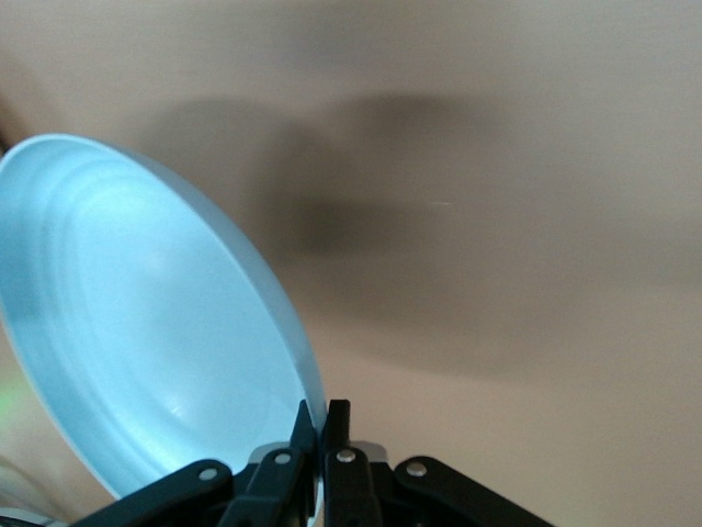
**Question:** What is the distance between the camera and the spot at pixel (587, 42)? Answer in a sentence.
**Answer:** From where the picture was taken, the spot at pixel (587, 42) is about 200 mm away.

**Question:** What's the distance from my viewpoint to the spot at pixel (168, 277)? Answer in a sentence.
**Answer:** The spot at pixel (168, 277) appears at a camera distance of 189 mm.

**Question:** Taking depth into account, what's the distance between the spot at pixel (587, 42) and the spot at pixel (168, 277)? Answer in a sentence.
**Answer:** In the real scene, the spot at pixel (587, 42) and the spot at pixel (168, 277) are separated by 224 mm, point to point.

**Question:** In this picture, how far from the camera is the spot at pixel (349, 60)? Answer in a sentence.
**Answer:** Relative to the camera, the spot at pixel (349, 60) sits at a depth of 235 mm.

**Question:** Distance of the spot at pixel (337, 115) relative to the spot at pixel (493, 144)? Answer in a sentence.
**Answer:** The estimated distance from the spot at pixel (337, 115) to the spot at pixel (493, 144) is 92 mm.

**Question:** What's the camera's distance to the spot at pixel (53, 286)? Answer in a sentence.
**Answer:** Along the camera's viewing axis, the spot at pixel (53, 286) is 209 mm out.

